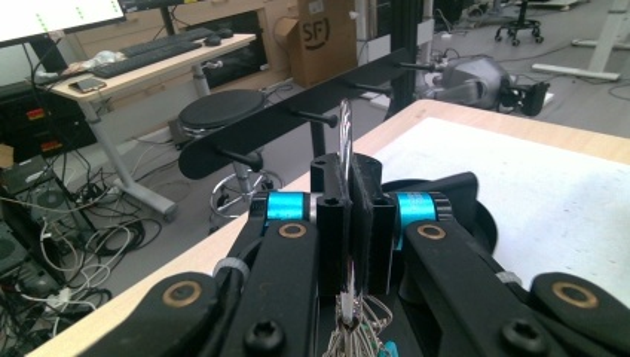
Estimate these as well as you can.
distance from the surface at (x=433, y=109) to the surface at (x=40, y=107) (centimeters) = 241
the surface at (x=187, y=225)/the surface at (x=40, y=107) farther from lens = surface at (x=40, y=107)
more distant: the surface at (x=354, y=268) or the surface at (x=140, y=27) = surface at (x=140, y=27)
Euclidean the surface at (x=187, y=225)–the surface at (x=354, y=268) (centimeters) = 148
